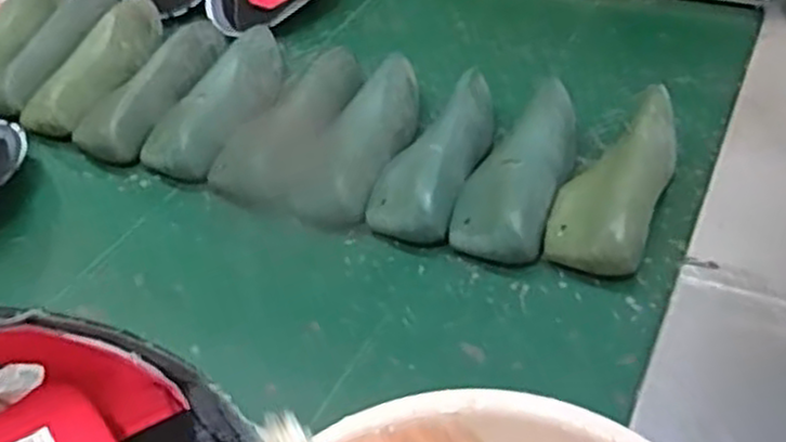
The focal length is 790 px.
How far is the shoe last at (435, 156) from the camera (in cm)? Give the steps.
Edges: (478, 70), (395, 239)
Physical size: about 19.9 cm
Apparent size = sqrt((478 - 395)^2 + (239 - 70)^2) = 188 px
Distance = focal length * physical size / apparent size = 790 * 19.9 / 188 = 83.6 cm
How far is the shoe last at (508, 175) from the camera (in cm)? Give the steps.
Edges: (556, 77), (485, 259)
Physical size: about 19.8 cm
Apparent size = sqrt((556 - 485)^2 + (259 - 77)^2) = 195 px
Distance = focal length * physical size / apparent size = 790 * 19.8 / 195 = 80.2 cm
